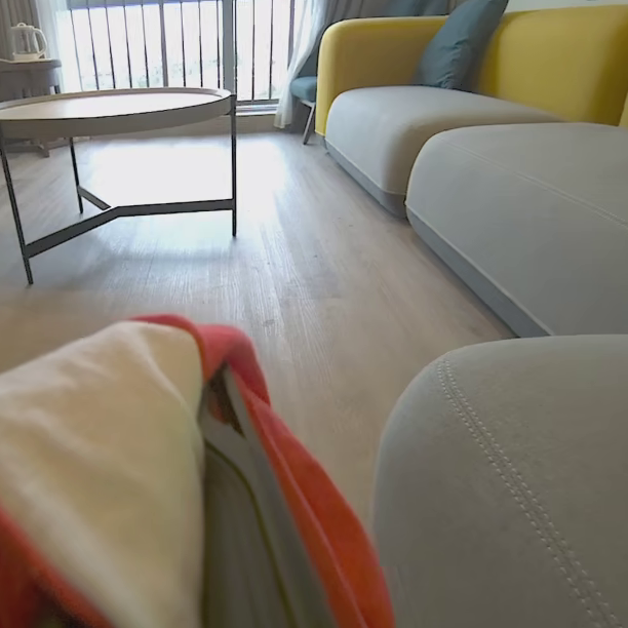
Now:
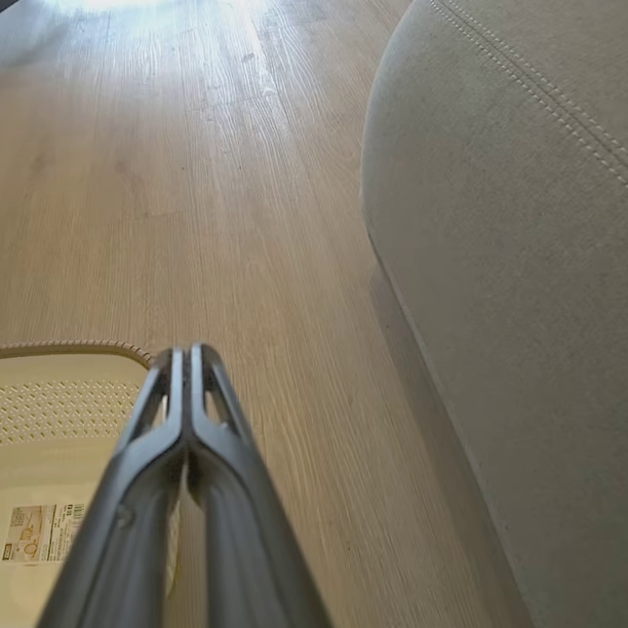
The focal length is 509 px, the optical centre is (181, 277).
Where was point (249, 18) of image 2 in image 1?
[275, 285]
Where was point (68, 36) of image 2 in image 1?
[112, 271]
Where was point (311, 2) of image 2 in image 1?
[332, 280]
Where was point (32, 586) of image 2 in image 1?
out of view
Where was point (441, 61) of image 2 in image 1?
[455, 452]
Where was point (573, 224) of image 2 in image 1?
out of view
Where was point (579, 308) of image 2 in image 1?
out of view
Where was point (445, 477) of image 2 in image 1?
out of view
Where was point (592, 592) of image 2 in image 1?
out of view
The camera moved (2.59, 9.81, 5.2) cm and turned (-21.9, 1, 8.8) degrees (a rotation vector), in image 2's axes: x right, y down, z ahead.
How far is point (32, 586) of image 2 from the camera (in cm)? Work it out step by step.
Same point in image 1: out of view, so can't triangulate
Depth: about 45.6 cm
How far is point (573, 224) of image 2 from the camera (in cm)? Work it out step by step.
Same point in image 1: out of view, so can't triangulate
Depth: about 23.5 cm
